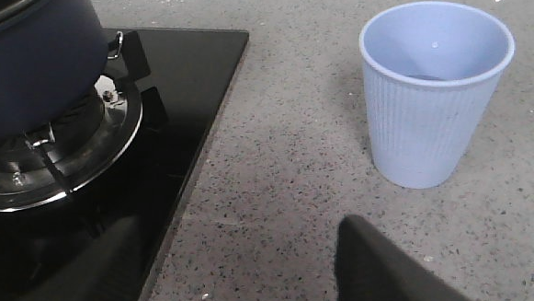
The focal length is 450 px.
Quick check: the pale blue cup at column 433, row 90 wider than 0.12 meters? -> No.
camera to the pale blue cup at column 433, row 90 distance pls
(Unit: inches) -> Estimated at 9.2 inches.
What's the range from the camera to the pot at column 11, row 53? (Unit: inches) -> That's 11.0 inches.
